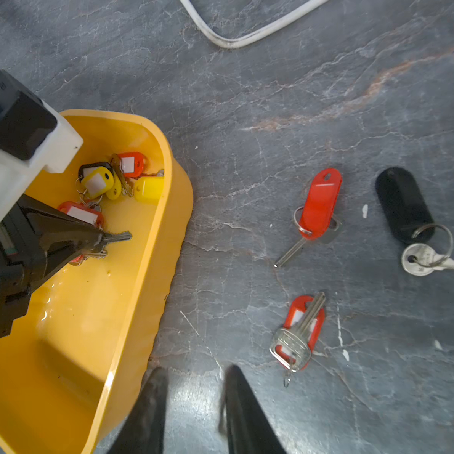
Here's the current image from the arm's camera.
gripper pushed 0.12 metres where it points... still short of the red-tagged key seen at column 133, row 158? Yes
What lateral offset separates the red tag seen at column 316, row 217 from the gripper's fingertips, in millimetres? 80 millimetres to the right
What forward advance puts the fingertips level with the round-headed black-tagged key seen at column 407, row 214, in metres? Roughly 0.085 metres
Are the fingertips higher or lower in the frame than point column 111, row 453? Higher
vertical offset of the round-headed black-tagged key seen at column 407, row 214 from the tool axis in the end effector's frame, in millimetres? 22 millimetres up
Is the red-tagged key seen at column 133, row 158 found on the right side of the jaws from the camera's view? No
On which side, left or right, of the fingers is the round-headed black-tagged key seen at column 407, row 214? Right
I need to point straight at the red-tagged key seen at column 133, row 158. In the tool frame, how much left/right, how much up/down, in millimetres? 63 millimetres to the left and 32 millimetres up
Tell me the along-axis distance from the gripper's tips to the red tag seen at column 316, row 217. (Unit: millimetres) Roughly 96 millimetres
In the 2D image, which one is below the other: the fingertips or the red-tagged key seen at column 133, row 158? The fingertips
